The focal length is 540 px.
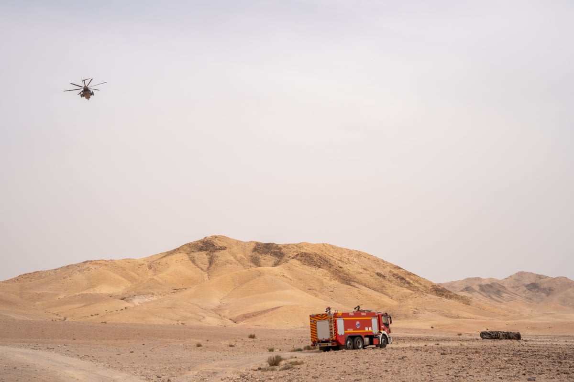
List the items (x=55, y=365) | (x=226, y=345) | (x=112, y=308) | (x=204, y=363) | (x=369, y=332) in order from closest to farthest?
(x=55, y=365)
(x=204, y=363)
(x=369, y=332)
(x=226, y=345)
(x=112, y=308)

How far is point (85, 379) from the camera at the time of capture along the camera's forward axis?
2395cm

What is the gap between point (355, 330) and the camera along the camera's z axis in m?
37.7

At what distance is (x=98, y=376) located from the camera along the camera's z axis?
25.4 metres

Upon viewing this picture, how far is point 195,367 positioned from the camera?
3052 cm

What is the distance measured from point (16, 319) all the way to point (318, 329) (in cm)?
3848

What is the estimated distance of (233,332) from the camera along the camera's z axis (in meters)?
56.8

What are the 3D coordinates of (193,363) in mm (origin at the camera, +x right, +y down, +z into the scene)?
(-5632, 10423, 32625)

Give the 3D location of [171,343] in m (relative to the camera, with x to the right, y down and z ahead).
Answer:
(-9.82, 12.99, 46.03)

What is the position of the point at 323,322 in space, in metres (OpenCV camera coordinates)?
(2.51, 9.19, 37.50)

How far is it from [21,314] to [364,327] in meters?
47.1

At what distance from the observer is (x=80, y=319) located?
227 ft

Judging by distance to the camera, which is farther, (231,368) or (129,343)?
(129,343)

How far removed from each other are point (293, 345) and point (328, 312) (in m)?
9.25

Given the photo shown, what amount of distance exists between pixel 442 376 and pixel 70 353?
23.9 meters

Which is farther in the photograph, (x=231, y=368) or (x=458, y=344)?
(x=458, y=344)

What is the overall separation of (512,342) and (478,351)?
38.2ft

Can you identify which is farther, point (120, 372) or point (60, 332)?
point (60, 332)

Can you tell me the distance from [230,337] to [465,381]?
35.6m

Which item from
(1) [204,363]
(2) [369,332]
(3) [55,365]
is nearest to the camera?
(3) [55,365]

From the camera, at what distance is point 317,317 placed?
37969 millimetres

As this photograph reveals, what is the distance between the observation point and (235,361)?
34.1 meters

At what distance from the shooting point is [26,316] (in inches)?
2544
